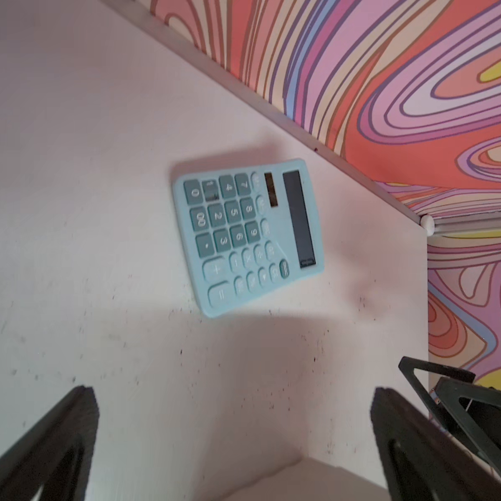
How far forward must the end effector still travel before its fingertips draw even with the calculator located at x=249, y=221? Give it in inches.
7.4 in
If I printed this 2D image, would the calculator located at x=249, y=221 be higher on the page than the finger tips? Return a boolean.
true
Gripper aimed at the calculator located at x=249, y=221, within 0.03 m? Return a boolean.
true
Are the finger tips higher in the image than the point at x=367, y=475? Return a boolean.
true
